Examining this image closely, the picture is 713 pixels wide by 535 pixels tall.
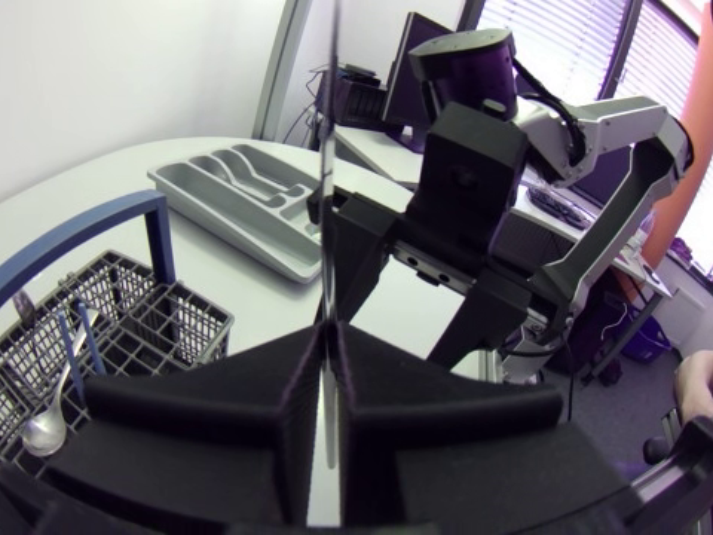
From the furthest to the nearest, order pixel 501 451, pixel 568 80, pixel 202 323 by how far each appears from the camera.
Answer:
pixel 568 80 → pixel 202 323 → pixel 501 451

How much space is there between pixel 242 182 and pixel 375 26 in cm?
167.5

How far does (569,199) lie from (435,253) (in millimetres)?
2068

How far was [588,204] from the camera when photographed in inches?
74.21

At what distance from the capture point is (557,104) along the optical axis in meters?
0.199

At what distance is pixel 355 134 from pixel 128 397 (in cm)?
137.7

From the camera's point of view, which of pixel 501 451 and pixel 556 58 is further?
pixel 556 58

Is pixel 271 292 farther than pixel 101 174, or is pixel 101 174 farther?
pixel 101 174

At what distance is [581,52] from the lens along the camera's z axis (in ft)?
5.640

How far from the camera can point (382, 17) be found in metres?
1.640

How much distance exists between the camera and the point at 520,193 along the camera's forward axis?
1.453 metres

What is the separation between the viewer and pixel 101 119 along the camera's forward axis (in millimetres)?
558

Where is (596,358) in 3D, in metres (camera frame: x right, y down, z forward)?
(1.459, 0.579, 1.615)

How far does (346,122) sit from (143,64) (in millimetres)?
881

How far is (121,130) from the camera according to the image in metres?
0.634

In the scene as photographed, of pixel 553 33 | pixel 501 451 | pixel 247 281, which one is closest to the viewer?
pixel 501 451

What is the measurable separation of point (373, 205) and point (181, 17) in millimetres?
875

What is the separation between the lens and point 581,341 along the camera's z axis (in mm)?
1549

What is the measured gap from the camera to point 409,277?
1.953 feet

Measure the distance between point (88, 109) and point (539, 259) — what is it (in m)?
2.553

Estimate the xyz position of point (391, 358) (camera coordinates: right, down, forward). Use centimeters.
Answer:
(0.8, 2.0, 7.2)

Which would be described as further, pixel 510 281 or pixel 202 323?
pixel 202 323

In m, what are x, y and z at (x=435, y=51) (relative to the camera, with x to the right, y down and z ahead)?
(0.048, -0.123, 0.161)
